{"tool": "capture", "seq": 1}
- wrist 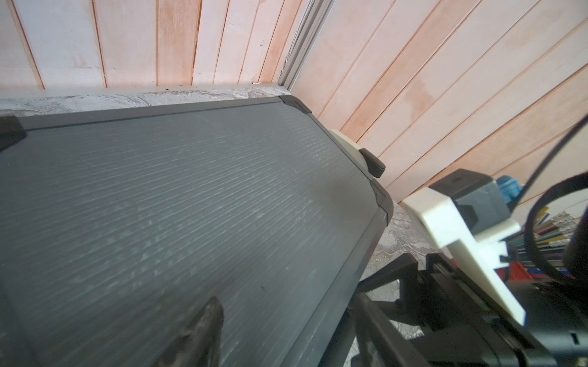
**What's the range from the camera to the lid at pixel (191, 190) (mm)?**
135 mm

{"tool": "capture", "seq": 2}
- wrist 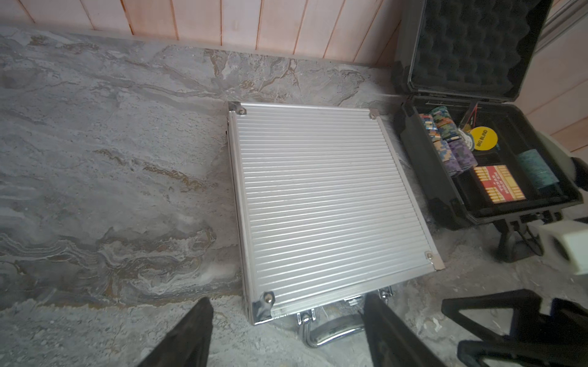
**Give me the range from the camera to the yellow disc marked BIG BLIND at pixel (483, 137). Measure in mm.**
397 mm

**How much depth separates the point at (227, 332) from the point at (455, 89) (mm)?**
185 mm

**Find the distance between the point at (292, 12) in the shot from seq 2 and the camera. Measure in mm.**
357 mm

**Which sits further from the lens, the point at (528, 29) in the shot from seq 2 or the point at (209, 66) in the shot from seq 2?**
the point at (528, 29) in the shot from seq 2

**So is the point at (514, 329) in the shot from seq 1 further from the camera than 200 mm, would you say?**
no

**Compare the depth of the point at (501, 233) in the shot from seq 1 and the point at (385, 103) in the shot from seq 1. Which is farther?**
the point at (385, 103) in the shot from seq 1

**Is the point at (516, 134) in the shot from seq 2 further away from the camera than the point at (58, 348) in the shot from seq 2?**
yes

